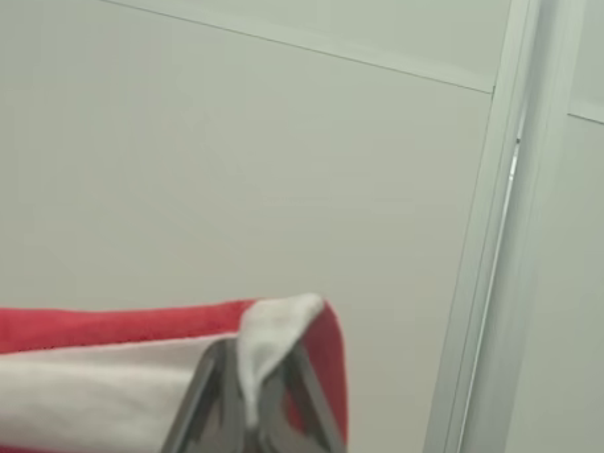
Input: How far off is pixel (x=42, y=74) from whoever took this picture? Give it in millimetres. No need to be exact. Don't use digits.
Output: five hundred twelve millimetres
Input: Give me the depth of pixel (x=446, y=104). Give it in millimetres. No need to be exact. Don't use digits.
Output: five hundred fifty-one millimetres
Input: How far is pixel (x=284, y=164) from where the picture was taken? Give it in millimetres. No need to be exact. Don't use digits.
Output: five hundred twenty millimetres
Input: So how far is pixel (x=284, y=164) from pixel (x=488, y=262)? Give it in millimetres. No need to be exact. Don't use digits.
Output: one hundred seventy-seven millimetres
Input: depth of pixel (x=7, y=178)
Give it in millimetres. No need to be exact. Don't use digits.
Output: four hundred ninety-one millimetres
